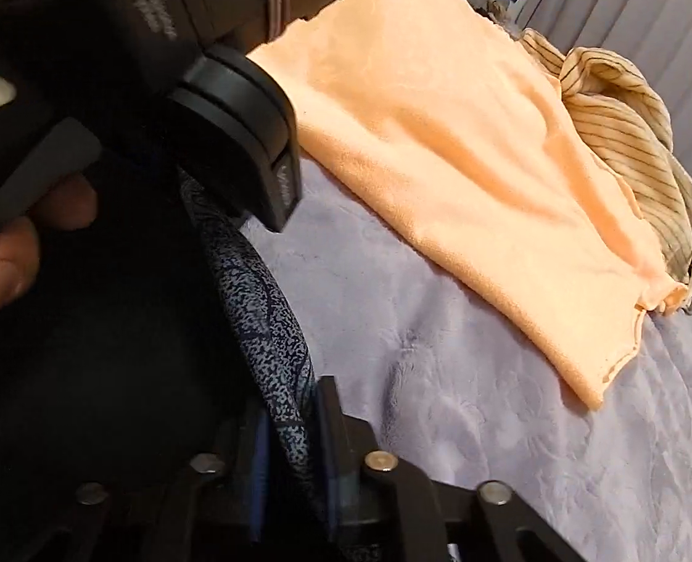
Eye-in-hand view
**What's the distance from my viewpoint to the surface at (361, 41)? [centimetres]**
29.4

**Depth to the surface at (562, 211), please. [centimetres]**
31.1

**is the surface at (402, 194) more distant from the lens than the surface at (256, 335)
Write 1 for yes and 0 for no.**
1

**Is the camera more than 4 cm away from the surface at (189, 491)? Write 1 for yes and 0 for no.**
1

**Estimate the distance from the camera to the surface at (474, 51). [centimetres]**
34.9

